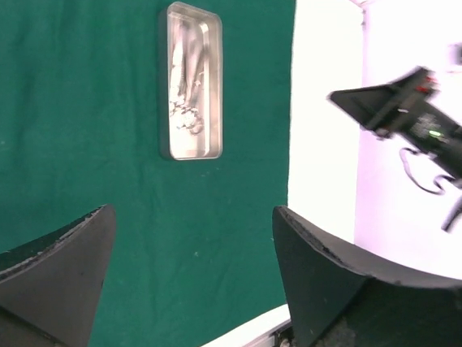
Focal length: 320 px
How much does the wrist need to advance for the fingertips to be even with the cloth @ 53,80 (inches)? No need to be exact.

8 in

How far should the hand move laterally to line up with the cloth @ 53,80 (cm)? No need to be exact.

Left by 16 cm

